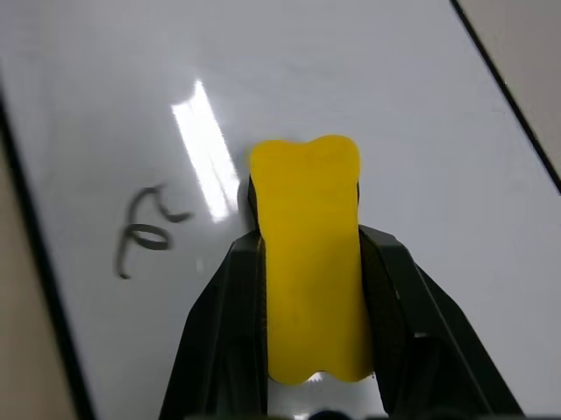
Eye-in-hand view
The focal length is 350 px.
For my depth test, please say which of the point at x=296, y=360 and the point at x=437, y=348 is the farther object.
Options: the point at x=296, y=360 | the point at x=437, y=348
the point at x=296, y=360
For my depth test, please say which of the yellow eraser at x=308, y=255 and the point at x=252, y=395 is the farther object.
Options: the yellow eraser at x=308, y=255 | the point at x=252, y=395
the yellow eraser at x=308, y=255
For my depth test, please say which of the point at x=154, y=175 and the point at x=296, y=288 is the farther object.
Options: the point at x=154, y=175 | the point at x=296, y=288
the point at x=154, y=175
